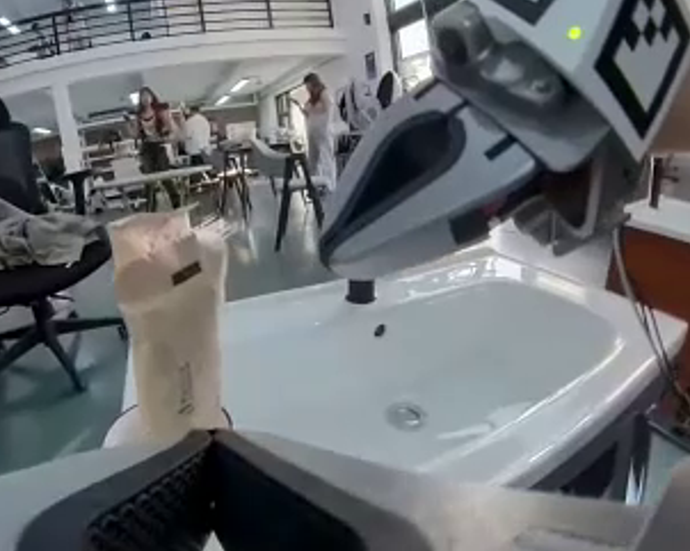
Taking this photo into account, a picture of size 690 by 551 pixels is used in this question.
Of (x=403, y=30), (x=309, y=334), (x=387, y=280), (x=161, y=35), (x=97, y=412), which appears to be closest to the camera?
(x=309, y=334)

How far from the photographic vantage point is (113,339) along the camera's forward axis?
1.248 metres

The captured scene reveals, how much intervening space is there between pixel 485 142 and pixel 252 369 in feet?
1.137

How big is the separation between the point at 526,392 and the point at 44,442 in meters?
1.143

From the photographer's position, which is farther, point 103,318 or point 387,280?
point 103,318

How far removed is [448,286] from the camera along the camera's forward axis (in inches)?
23.44

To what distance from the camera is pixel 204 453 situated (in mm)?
92

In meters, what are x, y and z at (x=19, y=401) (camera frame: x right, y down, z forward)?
(-1.079, 0.473, 0.807)

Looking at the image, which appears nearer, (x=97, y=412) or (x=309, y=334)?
(x=309, y=334)

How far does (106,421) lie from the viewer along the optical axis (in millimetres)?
828

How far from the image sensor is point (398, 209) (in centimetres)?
15.9

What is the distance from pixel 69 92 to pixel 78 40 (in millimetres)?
929

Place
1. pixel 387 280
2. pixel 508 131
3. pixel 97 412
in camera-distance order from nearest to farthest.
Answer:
pixel 508 131, pixel 387 280, pixel 97 412

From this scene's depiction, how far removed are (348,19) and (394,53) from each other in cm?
110.1

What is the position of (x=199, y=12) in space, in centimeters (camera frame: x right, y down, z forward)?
(-209.5, -448.1, 458.7)

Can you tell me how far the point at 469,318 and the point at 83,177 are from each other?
131.3 centimetres

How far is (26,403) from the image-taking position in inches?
31.87

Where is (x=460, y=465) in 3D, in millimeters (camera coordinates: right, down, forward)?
(99, 148, 271)

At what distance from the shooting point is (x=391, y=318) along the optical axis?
524 millimetres

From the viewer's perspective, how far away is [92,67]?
3976 mm

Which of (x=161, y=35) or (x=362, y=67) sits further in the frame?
(x=362, y=67)

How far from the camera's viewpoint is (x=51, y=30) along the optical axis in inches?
137.52
